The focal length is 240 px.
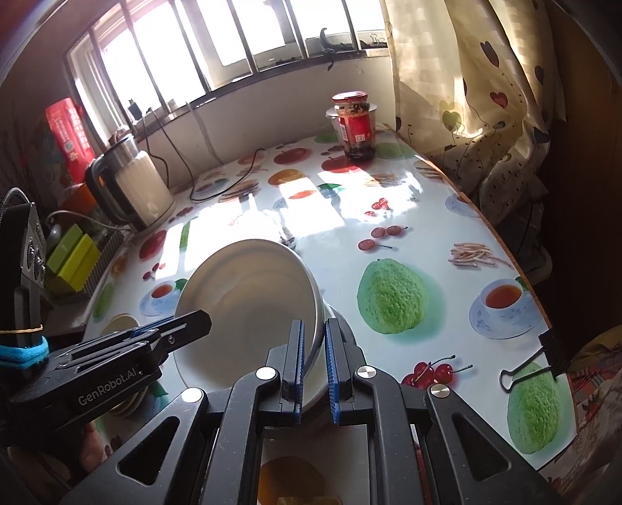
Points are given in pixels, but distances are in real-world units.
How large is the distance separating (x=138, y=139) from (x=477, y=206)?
0.96m

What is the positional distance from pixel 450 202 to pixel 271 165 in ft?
1.31

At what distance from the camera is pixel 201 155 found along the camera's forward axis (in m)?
0.61

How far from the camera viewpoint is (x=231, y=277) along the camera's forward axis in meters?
0.17

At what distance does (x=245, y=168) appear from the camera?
22.05 inches

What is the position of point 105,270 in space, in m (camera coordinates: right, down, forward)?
(-0.550, 0.018, 0.463)

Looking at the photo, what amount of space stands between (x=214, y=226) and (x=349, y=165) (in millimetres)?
281

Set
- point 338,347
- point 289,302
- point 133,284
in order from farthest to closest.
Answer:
point 133,284
point 289,302
point 338,347

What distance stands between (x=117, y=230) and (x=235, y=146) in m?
0.43

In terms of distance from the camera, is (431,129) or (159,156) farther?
(159,156)

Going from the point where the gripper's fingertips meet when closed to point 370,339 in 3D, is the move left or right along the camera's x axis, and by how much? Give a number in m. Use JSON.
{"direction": "right", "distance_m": 0.055}

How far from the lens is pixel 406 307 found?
22.1cm

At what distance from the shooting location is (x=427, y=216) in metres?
0.29

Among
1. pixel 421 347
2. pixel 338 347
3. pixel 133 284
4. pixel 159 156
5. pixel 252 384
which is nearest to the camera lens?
pixel 252 384

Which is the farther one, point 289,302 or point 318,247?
point 318,247

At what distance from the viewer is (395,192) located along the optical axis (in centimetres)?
34.3

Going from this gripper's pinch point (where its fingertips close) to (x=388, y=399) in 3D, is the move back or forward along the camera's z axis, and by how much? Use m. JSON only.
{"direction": "back", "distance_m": 0.067}

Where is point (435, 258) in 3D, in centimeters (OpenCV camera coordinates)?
(14.2, -0.6, 24.6)

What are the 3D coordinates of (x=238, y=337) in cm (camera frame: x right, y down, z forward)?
(-5.3, 5.4, 16.4)

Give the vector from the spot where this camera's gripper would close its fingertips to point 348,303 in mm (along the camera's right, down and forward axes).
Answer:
(38, 5, 113)

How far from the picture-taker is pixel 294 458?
152 millimetres

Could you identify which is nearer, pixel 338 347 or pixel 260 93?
pixel 338 347

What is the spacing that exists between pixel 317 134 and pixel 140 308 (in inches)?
23.69

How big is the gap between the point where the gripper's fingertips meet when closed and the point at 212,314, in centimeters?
8.5

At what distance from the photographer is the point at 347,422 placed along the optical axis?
0.211ft

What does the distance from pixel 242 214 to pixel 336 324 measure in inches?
13.53

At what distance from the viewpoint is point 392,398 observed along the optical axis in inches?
2.45
